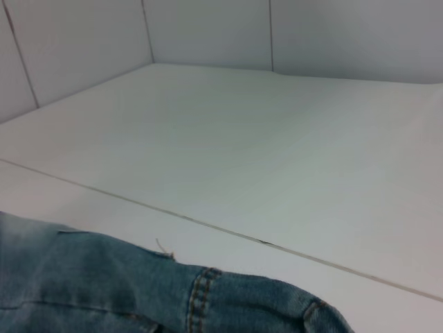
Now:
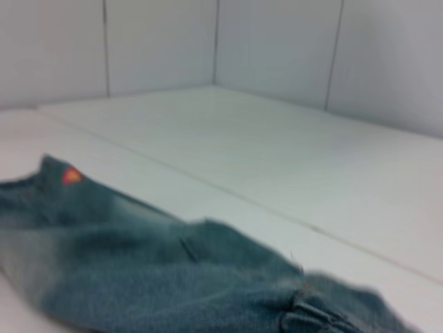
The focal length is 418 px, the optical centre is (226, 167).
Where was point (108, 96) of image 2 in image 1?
[37, 108]
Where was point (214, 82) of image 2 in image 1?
[152, 60]
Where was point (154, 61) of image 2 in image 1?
[79, 56]
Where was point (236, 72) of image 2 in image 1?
[172, 46]
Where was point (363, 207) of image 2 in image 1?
[315, 201]
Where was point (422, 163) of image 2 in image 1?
[375, 121]
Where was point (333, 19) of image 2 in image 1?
out of view
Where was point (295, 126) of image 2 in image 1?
[241, 102]
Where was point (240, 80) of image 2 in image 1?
[179, 54]
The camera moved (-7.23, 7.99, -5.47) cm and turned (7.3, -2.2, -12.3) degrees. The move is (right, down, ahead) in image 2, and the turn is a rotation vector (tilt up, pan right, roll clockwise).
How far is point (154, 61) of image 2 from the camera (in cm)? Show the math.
Match in image 1: (79, 56)
Lens distortion: small
Corrected for the turn = (79, 56) rotated by (-7.3, 2.2, 12.3) degrees = (121, 86)
Shift in x = 121 - 154 = -33 px
Pixels from centre = 121 - 226 = -105 px
Depth = (focal length * move right - pixels from centre * move ahead) / shift = (418 * (-7.23) - (-105) * (-5.47)) / (-33) = (-3022.14 - 574.35) / (-33) = -3596.49 / (-33) = 109.0 cm
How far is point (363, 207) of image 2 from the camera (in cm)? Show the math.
Match in image 1: (315, 201)
Lens distortion: small
Corrected for the turn = (315, 201) rotated by (-7.3, 2.2, 12.3) degrees = (319, 276)
Shift in y = 276 - 207 = 69 px
Pixels from centre = 276 - 167 = 109 px
Depth = (focal length * move down - pixels from centre * move ahead) / shift = (418 * 7.99 - 109 * (-5.47)) / 69 = (3339.82 - (-596.23)) / 69 = 3936.05 / 69 = 57.0 cm
